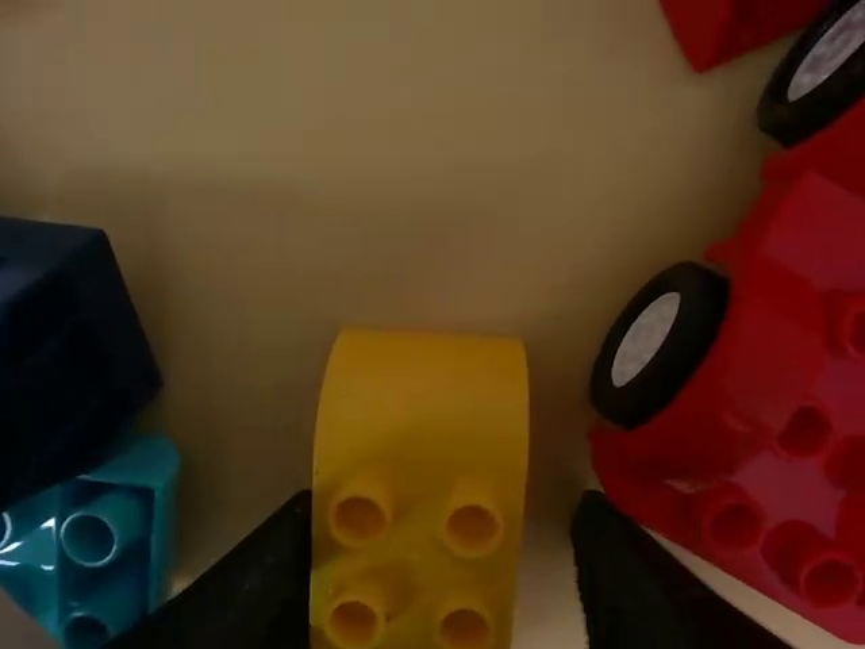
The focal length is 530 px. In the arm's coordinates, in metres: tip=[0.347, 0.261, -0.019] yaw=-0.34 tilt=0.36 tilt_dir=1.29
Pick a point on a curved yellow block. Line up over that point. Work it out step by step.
Curved yellow block: at (422, 421)
Going straight down, the gripper lands at: (446, 521)
Gap right in the image ≈ -0.003 m
Gap up in the image ≈ 0.023 m
Image right, in the arm's axes = (cos(yaw), sin(yaw)) = (cos(-0.34), sin(-0.34)) = (0.943, -0.333)
Image up, in the arm's axes = (-sin(yaw), cos(yaw)) = (0.333, 0.943)
Move = gap right × image right + gap up × image up = -0.003 × (0.943, -0.333) + 0.023 × (0.333, 0.943) = (0.005, 0.023) m
New position = tip + move = (0.347, 0.261) + (0.005, 0.023) = (0.352, 0.284) m
Distance to move = √(0.005² + 0.023²) = 0.024 m
Already lined up (within 0.02 m)? 0.024 ≥ 0.02, so no
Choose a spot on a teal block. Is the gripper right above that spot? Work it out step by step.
Teal block: at (115, 529)
Going straight down, the gripper lands at: (446, 521)
Gap right in the image ≈ -0.051 m
Gap up in the image ≈ 0.005 m
Image right, in the arm's axes = (cos(yaw), sin(yaw)) = (cos(-0.34), sin(-0.34)) = (0.943, -0.333)
Image up, in the arm's axes = (-sin(yaw), cos(yaw)) = (0.333, 0.943)
Move = gap right × image right + gap up × image up = -0.051 × (0.943, -0.333) + 0.005 × (0.333, 0.943) = (-0.046, 0.022) m
New position = tip + move = (0.347, 0.261) + (-0.046, 0.022) = (0.301, 0.283) m
Distance to move = √((-0.046)² + 0.022²) = 0.051 m
Lined up (within 0.02 m)? 0.051 ≥ 0.02, so no
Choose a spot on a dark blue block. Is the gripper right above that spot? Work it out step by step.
Dark blue block: at (61, 352)
Going straight down, the gripper lands at: (446, 521)
Gap right in the image ≈ -0.054 m
Gap up in the image ≈ 0.034 m
Image right, in the arm's axes = (cos(yaw), sin(yaw)) = (cos(-0.34), sin(-0.34)) = (0.943, -0.333)
Image up, in the arm's axes = (-sin(yaw), cos(yaw)) = (0.333, 0.943)
Move = gap right × image right + gap up × image up = -0.054 × (0.943, -0.333) + 0.034 × (0.333, 0.943) = (-0.040, 0.050) m
New position = tip + move = (0.347, 0.261) + (-0.040, 0.050) = (0.307, 0.311) m
Distance to move = √((-0.040)² + 0.050²) = 0.064 m
Lined up (within 0.02 m)? 0.064 ≥ 0.02, so no
